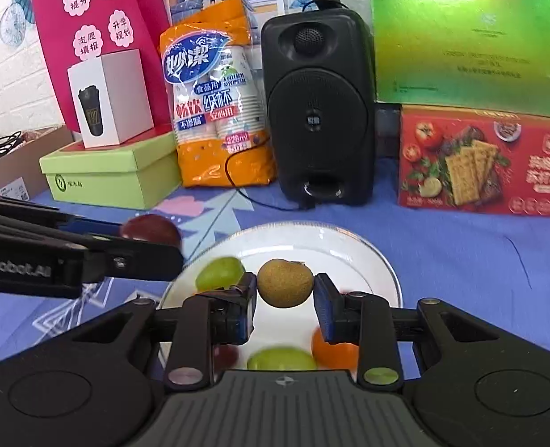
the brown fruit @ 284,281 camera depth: 13.4cm
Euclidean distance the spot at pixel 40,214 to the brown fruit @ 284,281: 13.9cm
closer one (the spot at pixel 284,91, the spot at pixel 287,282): the spot at pixel 287,282
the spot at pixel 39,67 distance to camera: 59.8cm
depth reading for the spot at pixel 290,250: 33.0cm
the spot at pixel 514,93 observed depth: 28.7cm
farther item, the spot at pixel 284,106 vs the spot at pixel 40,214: the spot at pixel 284,106
